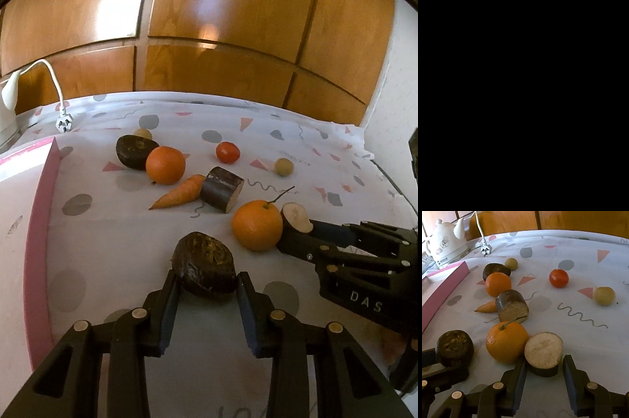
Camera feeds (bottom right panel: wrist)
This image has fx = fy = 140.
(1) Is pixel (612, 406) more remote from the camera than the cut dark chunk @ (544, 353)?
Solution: no
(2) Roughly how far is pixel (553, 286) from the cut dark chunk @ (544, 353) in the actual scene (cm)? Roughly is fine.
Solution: 13 cm
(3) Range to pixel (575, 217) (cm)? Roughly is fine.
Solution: 32 cm
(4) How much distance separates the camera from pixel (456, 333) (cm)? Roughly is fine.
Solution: 14 cm
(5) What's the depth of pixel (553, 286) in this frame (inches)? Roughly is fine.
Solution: 8 in
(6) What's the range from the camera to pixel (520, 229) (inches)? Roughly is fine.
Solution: 17 in
